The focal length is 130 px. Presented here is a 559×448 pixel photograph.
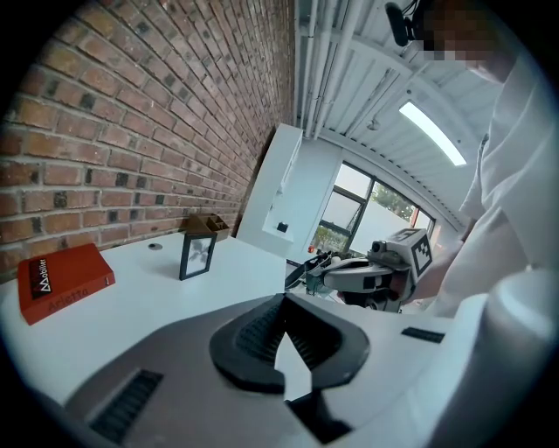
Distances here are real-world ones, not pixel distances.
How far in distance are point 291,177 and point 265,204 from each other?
1451 millimetres

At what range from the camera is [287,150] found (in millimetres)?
1253

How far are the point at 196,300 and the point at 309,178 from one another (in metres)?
2.635

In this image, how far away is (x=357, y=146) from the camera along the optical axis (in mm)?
2300

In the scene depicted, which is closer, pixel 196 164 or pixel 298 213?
pixel 196 164

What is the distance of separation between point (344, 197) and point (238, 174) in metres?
2.507

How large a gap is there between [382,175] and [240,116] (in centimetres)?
317.0

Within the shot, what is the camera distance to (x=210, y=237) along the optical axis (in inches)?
15.62

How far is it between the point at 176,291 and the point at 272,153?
1362 millimetres

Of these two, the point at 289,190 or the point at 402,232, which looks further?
the point at 289,190

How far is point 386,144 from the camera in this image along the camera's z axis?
6.147 feet

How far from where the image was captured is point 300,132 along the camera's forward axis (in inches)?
48.34

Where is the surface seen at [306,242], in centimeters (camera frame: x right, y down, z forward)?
(50.6, 33.7, 267.3)

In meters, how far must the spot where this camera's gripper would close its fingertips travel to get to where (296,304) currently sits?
0.020

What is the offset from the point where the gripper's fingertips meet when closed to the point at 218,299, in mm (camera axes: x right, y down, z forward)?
(-191, 161, 226)

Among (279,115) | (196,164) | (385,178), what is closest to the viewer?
(196,164)

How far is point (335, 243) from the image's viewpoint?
115.02 inches

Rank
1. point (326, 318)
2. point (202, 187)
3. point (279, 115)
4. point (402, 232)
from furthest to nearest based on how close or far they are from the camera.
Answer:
point (279, 115)
point (202, 187)
point (402, 232)
point (326, 318)

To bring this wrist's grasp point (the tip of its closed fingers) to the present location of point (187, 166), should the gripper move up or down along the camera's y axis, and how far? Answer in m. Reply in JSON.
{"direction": "up", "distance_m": 0.330}

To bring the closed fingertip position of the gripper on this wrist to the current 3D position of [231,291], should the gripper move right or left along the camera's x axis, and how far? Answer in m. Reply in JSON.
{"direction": "left", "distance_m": 0.170}

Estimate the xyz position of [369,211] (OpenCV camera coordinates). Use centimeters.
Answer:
(207.9, -36.1, 279.8)

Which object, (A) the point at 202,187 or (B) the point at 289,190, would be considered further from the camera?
(B) the point at 289,190

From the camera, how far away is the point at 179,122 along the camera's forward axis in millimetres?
349

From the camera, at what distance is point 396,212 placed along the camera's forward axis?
276.1 centimetres

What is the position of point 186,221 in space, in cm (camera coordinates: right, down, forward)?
(-52.7, -2.6, 64.1)

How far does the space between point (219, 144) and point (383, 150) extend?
302.0 cm

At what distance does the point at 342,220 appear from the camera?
2.863 meters
